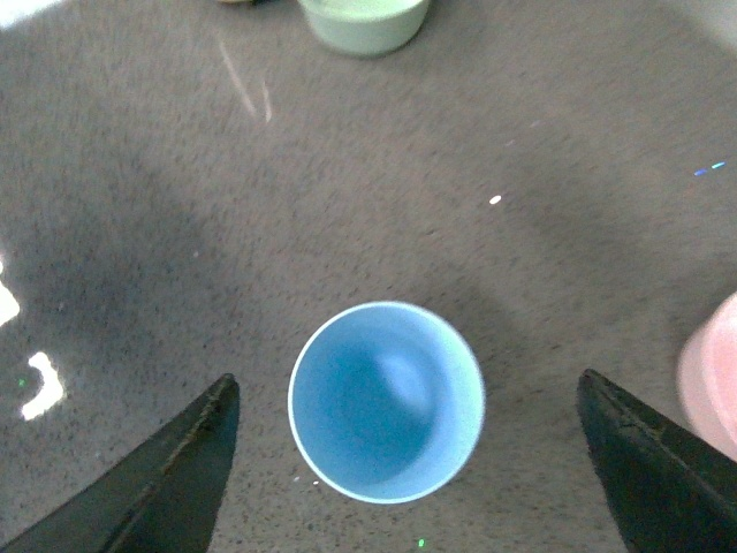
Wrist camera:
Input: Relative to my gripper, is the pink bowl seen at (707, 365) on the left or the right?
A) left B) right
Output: B
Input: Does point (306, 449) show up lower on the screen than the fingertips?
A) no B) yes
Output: B
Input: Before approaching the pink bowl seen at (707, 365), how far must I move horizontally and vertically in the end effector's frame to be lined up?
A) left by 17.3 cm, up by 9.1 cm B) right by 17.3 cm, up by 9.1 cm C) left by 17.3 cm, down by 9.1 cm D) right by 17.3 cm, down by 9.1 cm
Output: D
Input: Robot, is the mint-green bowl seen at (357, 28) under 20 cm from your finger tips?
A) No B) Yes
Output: A
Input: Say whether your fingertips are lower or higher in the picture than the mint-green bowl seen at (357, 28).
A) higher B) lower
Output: B
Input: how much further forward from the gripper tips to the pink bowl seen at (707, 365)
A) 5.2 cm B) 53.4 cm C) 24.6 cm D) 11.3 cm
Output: D
